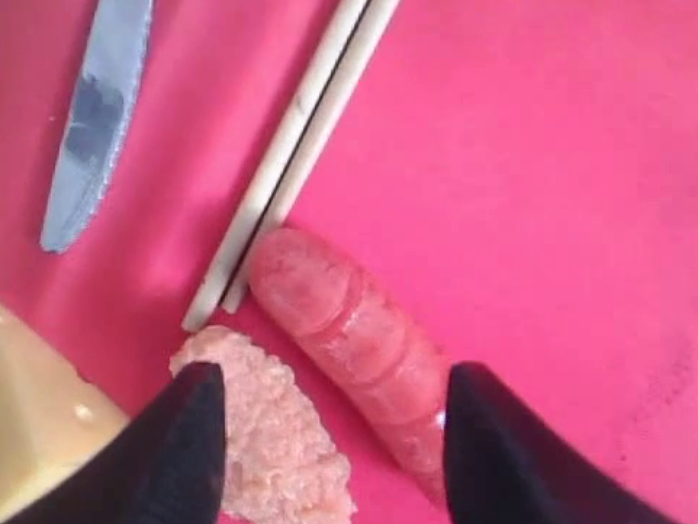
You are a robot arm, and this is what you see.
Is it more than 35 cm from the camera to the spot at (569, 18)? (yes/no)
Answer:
no
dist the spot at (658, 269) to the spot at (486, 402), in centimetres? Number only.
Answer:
12.5
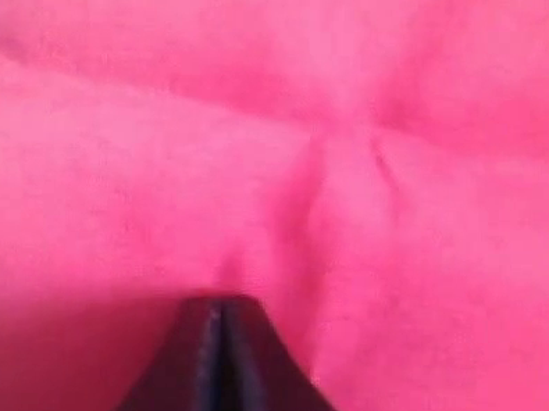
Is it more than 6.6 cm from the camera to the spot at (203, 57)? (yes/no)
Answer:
yes
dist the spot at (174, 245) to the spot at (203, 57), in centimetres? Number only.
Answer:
3.2
